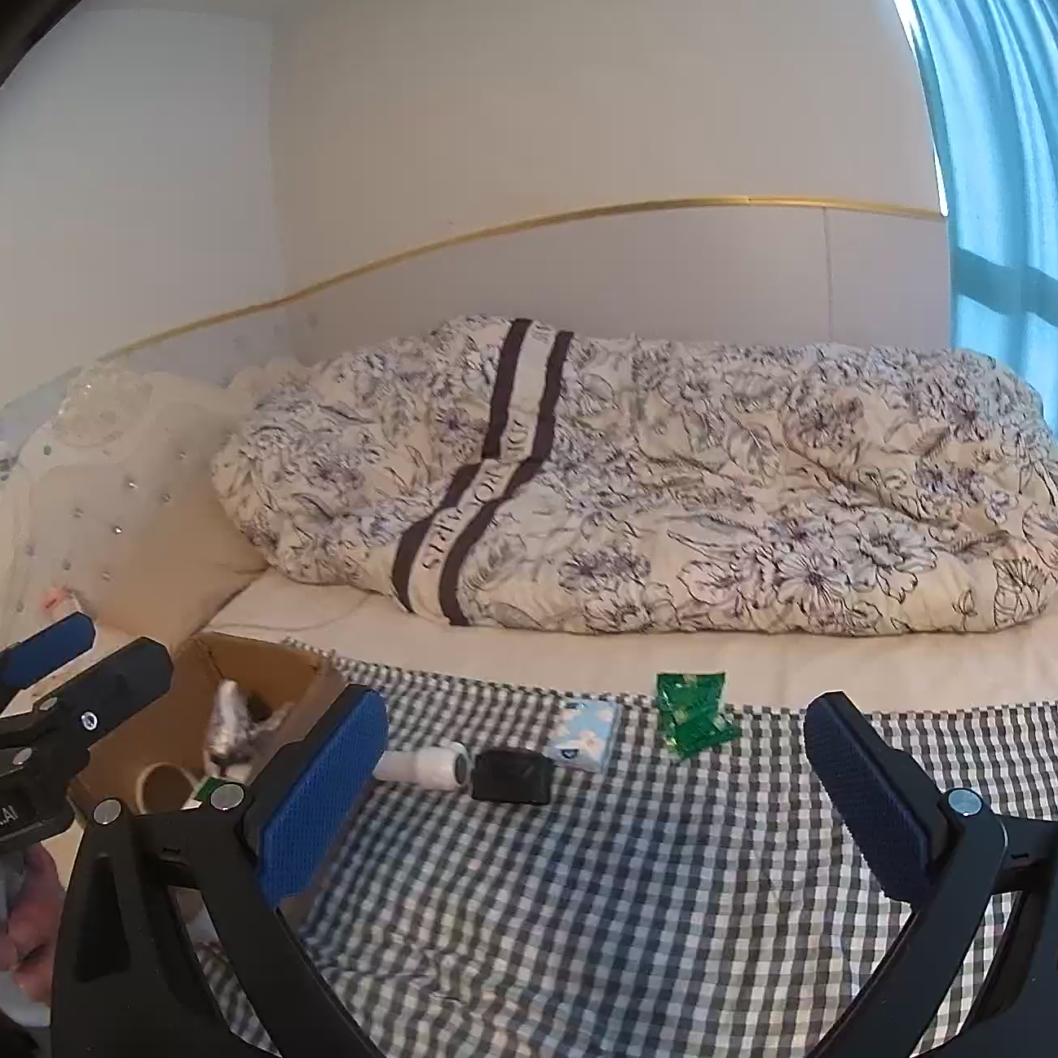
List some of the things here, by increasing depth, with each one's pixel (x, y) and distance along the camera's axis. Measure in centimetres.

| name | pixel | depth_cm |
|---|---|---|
| black wallet | [511, 775] | 40.3 |
| tape roll | [447, 767] | 41.2 |
| green plastic packet | [691, 720] | 44.2 |
| light blue floral packet | [581, 738] | 44.3 |

